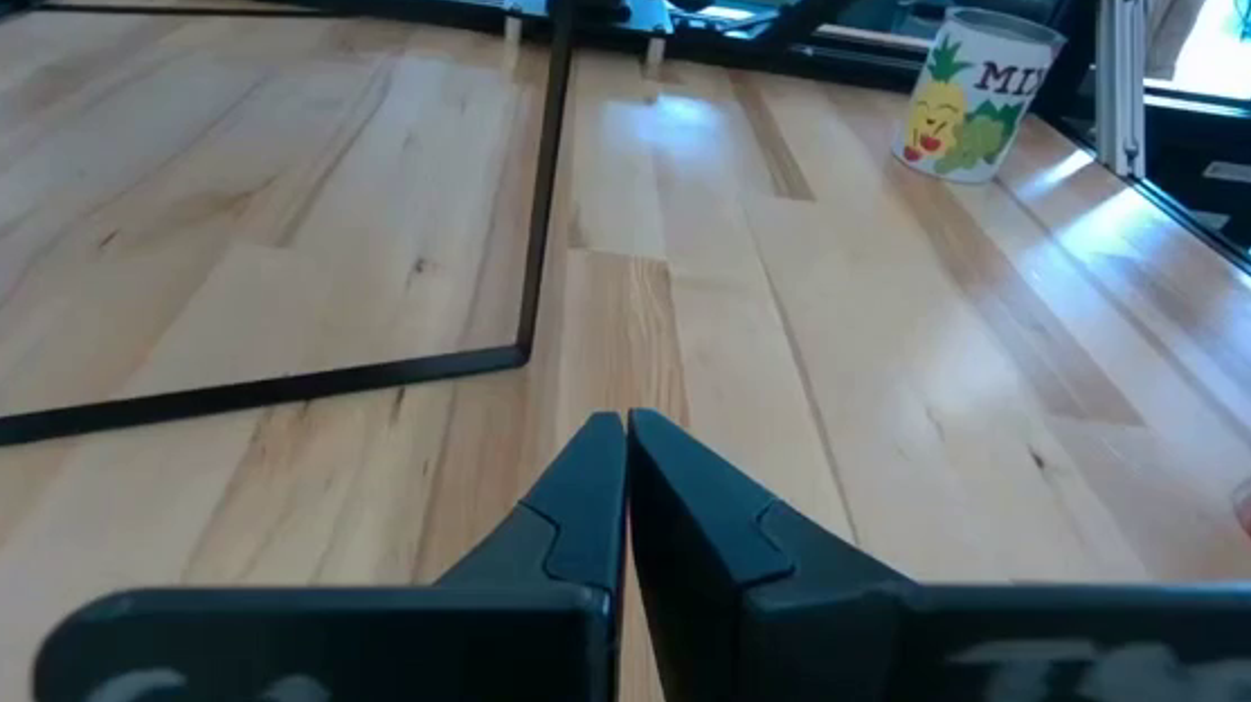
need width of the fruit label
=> 6.1 centimeters
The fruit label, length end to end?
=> 9.4 centimeters
